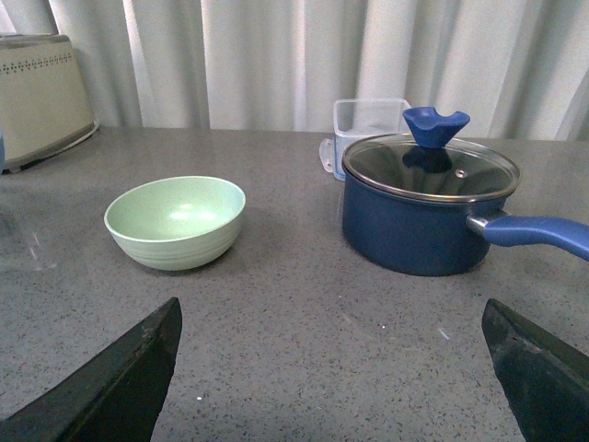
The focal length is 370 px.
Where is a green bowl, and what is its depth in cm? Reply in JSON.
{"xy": [177, 223], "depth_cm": 41.9}
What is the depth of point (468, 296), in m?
0.335
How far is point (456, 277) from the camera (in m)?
0.358
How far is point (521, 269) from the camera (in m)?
0.371
